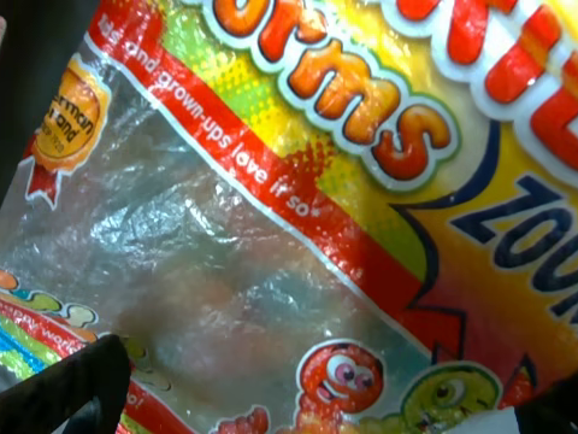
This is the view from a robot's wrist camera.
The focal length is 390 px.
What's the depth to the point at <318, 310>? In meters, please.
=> 0.075 m
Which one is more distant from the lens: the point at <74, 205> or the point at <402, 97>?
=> the point at <74, 205>
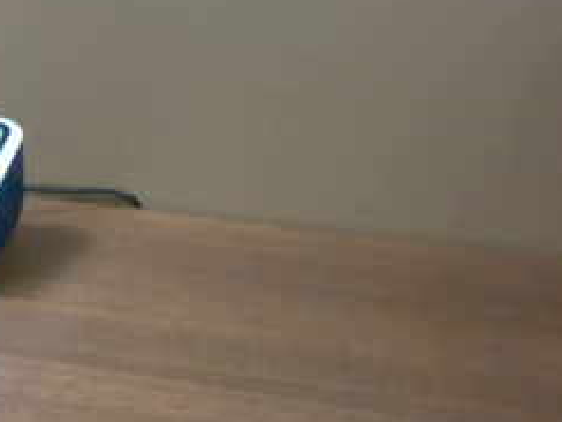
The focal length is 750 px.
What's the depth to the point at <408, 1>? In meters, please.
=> 0.570 m
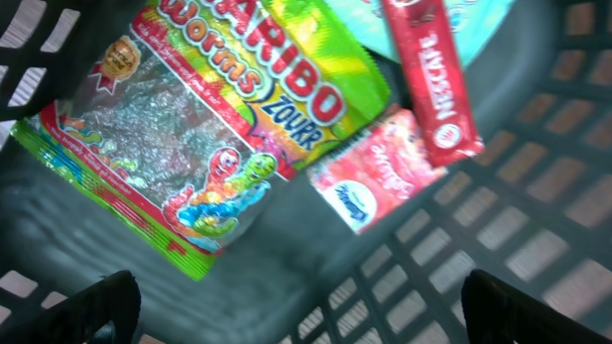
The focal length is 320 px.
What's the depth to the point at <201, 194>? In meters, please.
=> 0.185 m
